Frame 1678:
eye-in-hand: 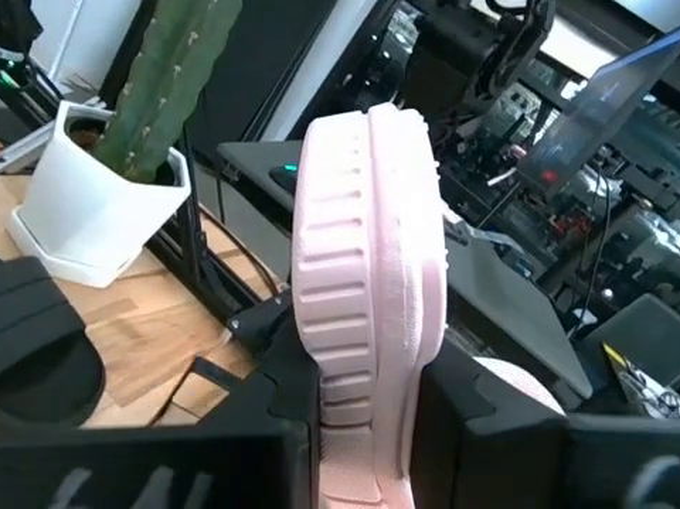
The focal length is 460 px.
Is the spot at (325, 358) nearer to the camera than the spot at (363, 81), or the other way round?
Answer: That's the spot at (325, 358).
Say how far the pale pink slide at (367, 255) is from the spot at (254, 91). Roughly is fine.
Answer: That's roughly 3369 mm.
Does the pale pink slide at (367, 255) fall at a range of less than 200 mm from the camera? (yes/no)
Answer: Yes
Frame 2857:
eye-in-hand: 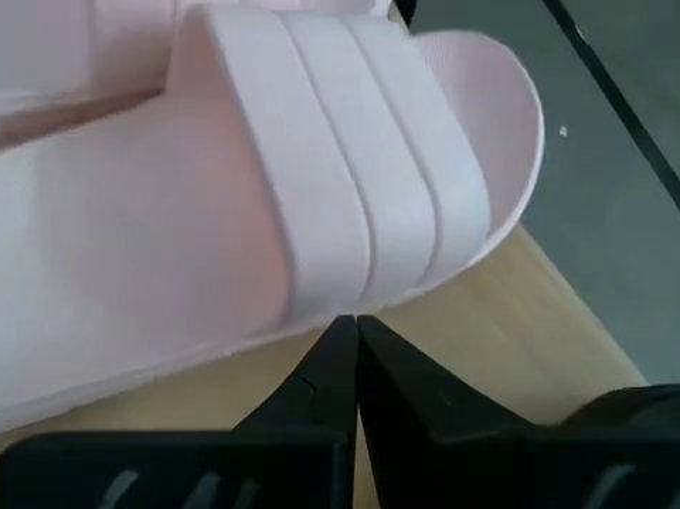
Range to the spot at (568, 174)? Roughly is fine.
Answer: 1550 mm or so.
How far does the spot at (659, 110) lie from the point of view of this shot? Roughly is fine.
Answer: I'd estimate 1775 mm.
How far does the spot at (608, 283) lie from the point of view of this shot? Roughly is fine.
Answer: Maybe 1409 mm.
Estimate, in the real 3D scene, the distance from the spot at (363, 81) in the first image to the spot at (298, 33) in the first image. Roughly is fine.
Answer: 712 mm or so.
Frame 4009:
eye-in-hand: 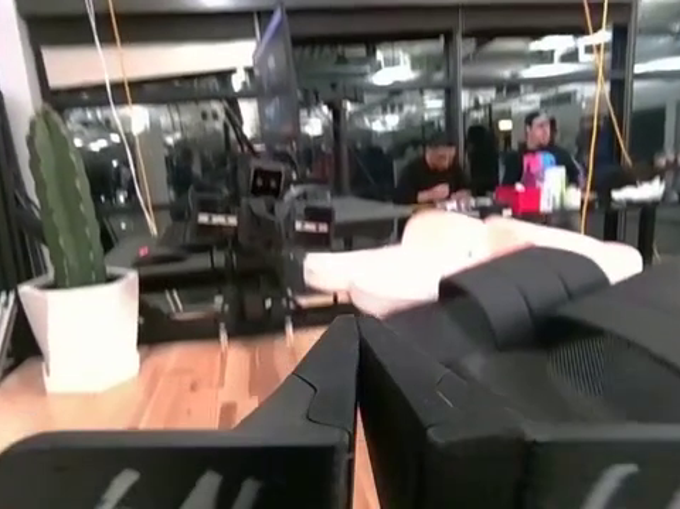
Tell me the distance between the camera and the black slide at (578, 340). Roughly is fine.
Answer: Roughly 203 mm.
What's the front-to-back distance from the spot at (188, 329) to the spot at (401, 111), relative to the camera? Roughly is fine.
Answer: The spot at (401, 111) is farther by 3249 mm.
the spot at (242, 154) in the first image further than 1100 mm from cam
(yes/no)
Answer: No
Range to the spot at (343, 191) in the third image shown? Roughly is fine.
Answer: It's roughly 1655 mm from the lens.
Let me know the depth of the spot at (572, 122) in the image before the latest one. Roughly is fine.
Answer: It's 1654 mm away.
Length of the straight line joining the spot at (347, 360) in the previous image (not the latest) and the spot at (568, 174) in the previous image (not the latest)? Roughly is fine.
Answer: I'd say 1676 mm.
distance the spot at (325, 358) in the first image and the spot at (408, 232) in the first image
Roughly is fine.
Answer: Around 27 mm, point to point.
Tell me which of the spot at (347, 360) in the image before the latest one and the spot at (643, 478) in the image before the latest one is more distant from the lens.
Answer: I'd go with the spot at (347, 360) in the image before the latest one.
